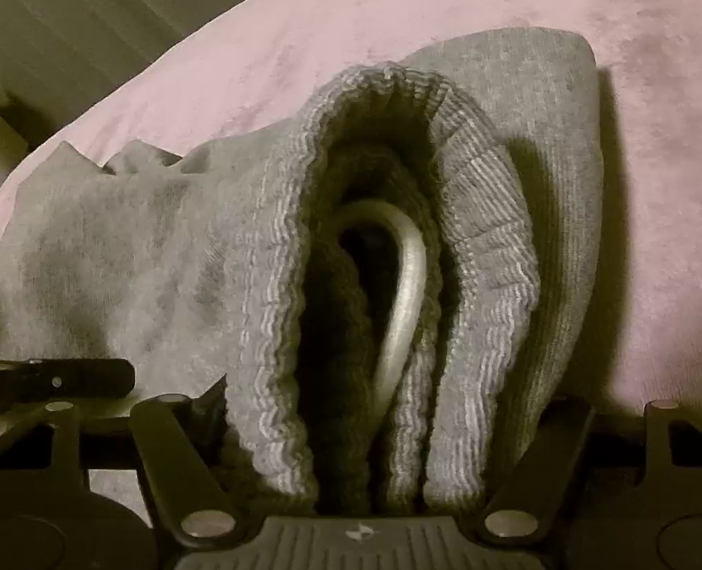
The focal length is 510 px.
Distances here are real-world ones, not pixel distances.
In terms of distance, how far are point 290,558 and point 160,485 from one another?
24 millimetres

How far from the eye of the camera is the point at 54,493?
5.9cm

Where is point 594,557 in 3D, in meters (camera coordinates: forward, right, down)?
(0.051, 0.029, 0.033)

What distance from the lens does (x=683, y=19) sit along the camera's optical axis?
18.0cm

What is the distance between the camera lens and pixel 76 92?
1.407 metres

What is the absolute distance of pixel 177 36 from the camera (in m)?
1.220

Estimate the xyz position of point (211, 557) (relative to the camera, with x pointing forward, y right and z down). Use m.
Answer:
(0.054, -0.016, 0.032)

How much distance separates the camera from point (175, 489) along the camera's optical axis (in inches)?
2.64

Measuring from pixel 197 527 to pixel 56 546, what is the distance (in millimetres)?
19

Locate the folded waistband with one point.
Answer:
(285, 269)

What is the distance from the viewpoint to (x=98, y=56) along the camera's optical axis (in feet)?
4.177

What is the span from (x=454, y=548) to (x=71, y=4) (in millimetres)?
1537

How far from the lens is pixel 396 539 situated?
58 mm

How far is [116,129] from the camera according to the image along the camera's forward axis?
20.76 inches
